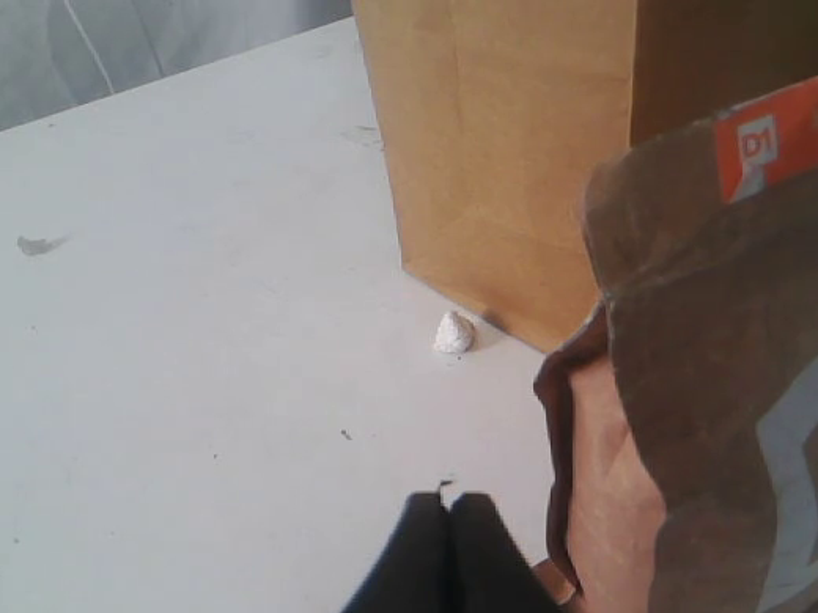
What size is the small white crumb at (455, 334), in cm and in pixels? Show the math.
Actual span ≈ 1.7 cm
Edges: (450, 352), (462, 316)
Apparent span = sqrt((462 - 450)^2 + (352 - 316)^2) = 38 px
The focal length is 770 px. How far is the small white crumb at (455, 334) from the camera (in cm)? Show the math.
Depth = focal length * actual span / apparent span = 770 * 1.7 / 38 = 34.4 cm
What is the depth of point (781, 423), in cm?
16.8
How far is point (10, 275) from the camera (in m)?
0.467
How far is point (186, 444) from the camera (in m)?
0.339
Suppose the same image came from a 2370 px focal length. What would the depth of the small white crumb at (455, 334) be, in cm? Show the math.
Depth = focal length * actual span / apparent span = 2370 * 1.7 / 38 = 106.0 cm
